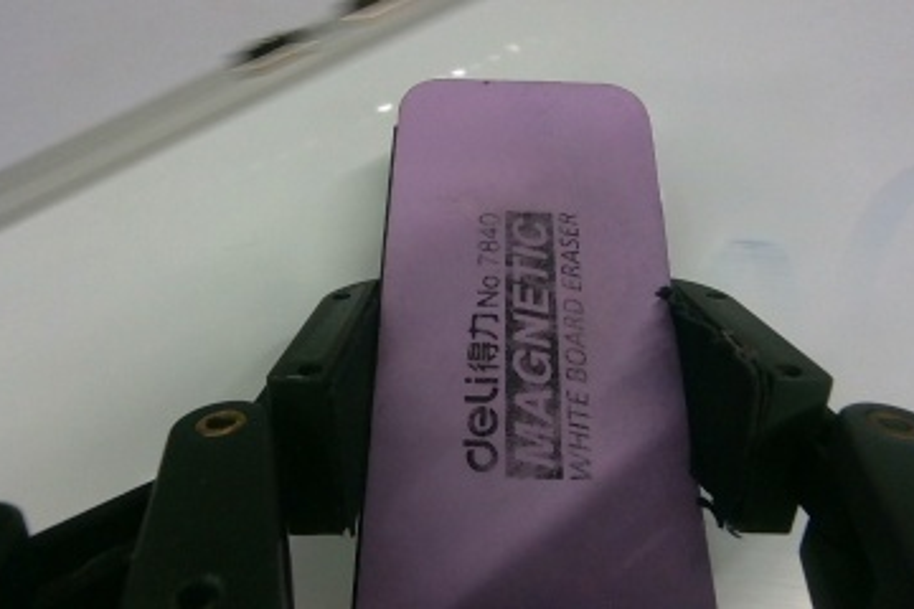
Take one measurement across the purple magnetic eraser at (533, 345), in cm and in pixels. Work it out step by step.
True size ≈ 4.5 cm
Edges: (379, 345), (674, 345)
Apparent size = 674 - 379 = 295 px
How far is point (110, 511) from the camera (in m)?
0.061
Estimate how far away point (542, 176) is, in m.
0.093
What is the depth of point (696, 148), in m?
0.140
